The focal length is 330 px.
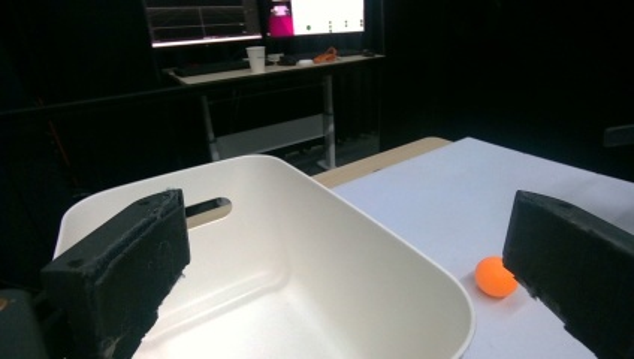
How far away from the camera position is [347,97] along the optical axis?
266.6 centimetres

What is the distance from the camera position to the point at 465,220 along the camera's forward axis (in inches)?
18.58

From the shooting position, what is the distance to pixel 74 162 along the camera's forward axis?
1499mm

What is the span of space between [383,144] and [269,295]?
1643 mm

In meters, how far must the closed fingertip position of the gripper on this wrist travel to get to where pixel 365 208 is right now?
0.412

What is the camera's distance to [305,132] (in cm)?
221.0

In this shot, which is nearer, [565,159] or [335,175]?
[335,175]

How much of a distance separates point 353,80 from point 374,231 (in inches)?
100.92

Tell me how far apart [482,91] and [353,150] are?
1456 millimetres

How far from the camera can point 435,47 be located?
1408mm

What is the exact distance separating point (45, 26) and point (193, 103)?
2.056 ft

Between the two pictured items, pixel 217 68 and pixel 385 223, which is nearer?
pixel 385 223

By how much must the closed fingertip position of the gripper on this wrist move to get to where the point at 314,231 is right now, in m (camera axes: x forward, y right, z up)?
(0.181, -0.012, -0.039)

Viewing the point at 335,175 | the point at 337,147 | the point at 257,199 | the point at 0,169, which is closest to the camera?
the point at 257,199

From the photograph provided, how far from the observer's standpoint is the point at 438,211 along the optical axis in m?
0.498

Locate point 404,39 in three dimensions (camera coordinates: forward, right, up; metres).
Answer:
(1.566, 0.422, 0.679)

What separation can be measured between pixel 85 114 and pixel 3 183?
1.151 ft

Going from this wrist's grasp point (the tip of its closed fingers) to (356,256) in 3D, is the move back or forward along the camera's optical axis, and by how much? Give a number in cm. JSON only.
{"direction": "forward", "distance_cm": 13.1}

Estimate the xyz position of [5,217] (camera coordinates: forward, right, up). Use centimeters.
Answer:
(106.2, -102.7, -12.4)

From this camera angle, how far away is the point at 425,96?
1.523 meters

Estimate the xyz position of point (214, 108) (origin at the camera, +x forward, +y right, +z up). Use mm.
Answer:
(1930, -611, 425)

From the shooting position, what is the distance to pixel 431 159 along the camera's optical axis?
67.1cm

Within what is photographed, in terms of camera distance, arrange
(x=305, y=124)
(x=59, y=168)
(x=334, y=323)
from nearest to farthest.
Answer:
1. (x=334, y=323)
2. (x=59, y=168)
3. (x=305, y=124)

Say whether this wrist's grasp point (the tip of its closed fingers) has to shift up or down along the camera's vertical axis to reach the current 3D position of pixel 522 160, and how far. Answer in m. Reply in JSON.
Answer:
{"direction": "up", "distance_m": 0.045}

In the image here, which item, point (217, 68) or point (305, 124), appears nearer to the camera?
point (217, 68)

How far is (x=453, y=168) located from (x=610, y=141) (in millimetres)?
239

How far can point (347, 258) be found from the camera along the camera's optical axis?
257 millimetres
